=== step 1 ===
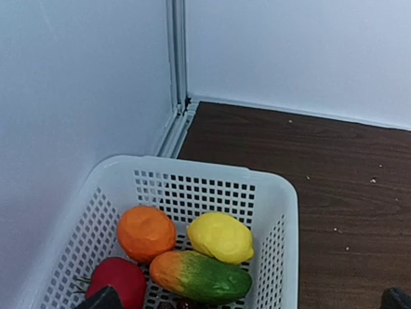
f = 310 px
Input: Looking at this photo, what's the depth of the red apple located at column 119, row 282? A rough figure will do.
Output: About 32 centimeters.
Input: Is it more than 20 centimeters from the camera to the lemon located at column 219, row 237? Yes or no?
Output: Yes.
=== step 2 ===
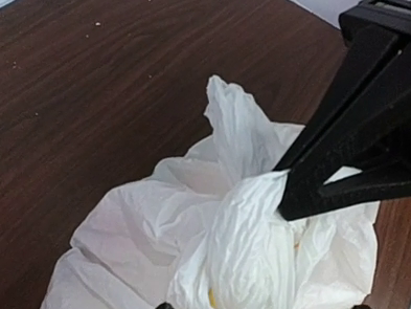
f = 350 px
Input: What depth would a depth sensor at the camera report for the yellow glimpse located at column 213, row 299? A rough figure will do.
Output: About 11 centimeters.
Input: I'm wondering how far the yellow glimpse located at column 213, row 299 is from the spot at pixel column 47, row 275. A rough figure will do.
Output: About 23 centimeters.
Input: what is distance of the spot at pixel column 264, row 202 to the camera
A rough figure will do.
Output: About 12 centimeters.
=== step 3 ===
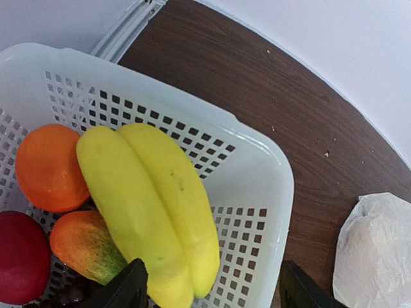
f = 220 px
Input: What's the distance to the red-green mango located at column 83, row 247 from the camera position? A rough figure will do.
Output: About 13 centimeters.
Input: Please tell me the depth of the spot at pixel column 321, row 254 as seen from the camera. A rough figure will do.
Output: About 29 centimeters.
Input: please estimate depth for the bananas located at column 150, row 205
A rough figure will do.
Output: About 12 centimeters.
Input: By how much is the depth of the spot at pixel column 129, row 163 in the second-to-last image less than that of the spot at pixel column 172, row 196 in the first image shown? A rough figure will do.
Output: 6 centimeters.
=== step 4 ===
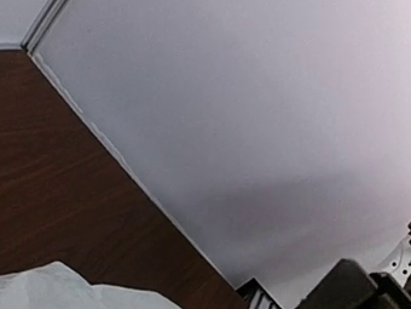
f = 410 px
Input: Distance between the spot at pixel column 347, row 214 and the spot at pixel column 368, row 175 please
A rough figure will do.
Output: About 8 centimeters.
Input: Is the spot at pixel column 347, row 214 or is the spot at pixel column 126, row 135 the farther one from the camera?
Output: The spot at pixel column 126, row 135.
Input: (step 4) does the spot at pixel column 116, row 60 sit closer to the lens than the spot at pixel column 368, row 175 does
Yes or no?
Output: No.
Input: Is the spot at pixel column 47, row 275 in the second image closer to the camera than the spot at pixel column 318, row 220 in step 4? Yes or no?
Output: Yes.
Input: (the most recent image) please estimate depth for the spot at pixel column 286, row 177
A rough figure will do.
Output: About 73 centimeters.
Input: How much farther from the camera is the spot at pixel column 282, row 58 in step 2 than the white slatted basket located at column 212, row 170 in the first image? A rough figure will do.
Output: 11 centimeters.
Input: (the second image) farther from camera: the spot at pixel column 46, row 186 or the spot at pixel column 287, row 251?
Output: The spot at pixel column 46, row 186.
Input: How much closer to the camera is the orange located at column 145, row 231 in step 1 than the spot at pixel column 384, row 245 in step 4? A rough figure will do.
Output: 31 centimeters.
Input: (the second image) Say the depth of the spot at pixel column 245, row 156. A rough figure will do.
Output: About 16 centimeters.
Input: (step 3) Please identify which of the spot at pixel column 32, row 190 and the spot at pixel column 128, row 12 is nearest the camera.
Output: The spot at pixel column 32, row 190.
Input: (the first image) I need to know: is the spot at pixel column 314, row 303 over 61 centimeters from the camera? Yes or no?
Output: No.
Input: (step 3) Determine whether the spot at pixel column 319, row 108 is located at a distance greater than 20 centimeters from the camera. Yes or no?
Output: Yes.
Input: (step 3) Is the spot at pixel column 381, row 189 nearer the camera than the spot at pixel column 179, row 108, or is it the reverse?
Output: The spot at pixel column 179, row 108.
